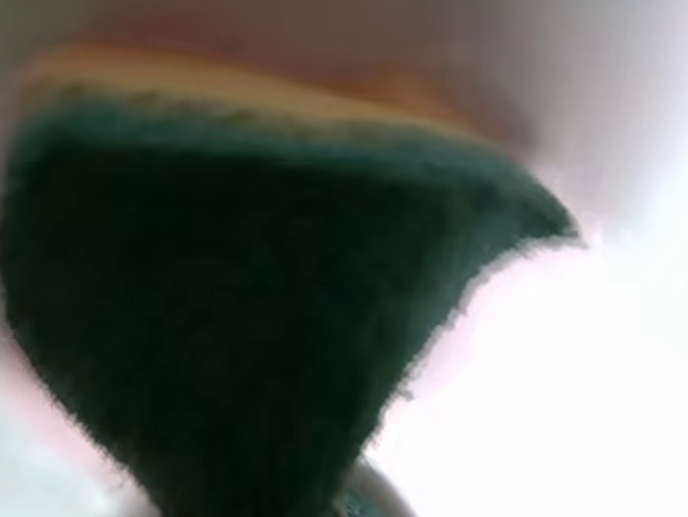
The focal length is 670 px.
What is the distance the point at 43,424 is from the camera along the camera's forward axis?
0.095 meters

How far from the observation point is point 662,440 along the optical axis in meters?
0.123

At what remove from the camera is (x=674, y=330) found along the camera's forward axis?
0.111 meters

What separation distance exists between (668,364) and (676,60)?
0.050m

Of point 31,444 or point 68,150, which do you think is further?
point 31,444

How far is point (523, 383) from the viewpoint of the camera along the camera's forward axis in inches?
4.34

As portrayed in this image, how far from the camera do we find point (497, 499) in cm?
12.2

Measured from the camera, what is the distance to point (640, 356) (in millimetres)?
112

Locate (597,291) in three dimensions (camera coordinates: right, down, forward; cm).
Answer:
(3.7, 0.5, 10.4)

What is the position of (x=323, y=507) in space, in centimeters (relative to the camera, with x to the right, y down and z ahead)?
(-0.3, 2.8, 7.5)

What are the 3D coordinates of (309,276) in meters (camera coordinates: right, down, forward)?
(-0.004, 0.002, 0.072)

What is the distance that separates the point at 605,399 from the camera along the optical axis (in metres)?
0.116

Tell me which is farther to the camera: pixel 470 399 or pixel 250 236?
pixel 470 399

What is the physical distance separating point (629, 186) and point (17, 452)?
98 mm

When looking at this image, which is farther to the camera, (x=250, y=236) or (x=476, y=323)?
(x=476, y=323)

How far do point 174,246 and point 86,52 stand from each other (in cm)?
2.5

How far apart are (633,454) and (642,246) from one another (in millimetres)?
43

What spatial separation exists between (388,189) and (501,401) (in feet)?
0.172

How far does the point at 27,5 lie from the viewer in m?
0.069

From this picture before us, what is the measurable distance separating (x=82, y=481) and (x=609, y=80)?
0.095 m

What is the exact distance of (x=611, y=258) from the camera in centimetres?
10.2
